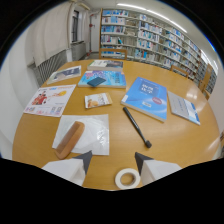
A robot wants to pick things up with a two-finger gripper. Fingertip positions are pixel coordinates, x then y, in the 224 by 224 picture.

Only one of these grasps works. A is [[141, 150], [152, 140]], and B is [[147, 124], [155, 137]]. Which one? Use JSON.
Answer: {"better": "A", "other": "misses"}

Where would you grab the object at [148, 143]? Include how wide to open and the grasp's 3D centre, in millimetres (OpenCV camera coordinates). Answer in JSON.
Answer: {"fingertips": [[142, 148], [151, 142]], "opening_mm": 36, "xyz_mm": [107, 100, 239]}

